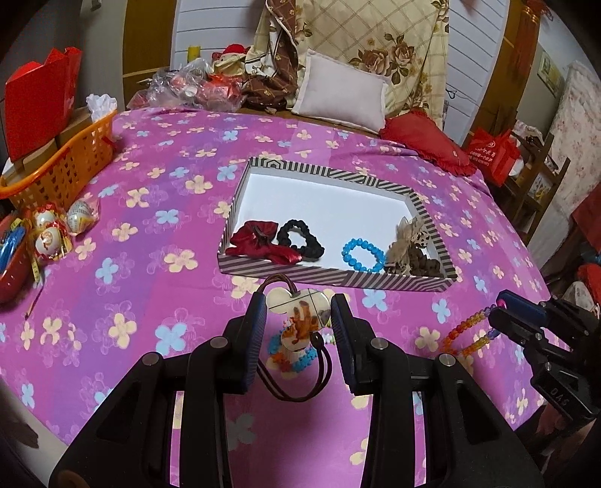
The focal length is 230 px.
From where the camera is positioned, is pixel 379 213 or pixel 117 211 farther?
pixel 379 213

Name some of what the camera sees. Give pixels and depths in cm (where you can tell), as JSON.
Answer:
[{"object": "brown ribbon scrunchie", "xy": [409, 244], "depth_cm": 32.0}, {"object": "pink flowered bedspread", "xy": [150, 225], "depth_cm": 28.9}, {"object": "red bow", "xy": [259, 242], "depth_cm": 25.1}, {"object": "cream heart-shaped pendant", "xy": [301, 312], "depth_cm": 11.5}, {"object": "blue bead bracelet", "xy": [363, 255]}, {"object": "striped tray", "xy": [338, 280], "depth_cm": 26.7}]

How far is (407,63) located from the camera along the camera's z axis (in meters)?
0.743

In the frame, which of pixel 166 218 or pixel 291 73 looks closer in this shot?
pixel 166 218

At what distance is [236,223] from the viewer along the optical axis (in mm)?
315

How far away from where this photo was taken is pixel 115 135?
1.417 feet

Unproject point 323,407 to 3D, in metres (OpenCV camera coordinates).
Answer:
(0.025, 0.155, 0.182)

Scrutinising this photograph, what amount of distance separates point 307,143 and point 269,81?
0.467m

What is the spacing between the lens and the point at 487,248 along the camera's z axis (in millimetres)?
418

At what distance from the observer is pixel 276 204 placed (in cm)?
36.1

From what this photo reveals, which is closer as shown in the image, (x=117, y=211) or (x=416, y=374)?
(x=416, y=374)

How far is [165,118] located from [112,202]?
0.444m

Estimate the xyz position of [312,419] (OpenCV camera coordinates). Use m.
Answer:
(0.014, 0.163, 0.172)

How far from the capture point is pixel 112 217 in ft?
0.923

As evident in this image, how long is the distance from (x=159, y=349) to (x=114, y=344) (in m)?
0.059

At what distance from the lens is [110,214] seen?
28.3 cm

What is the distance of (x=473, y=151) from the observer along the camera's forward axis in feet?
3.371

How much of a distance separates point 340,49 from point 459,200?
2.783ft
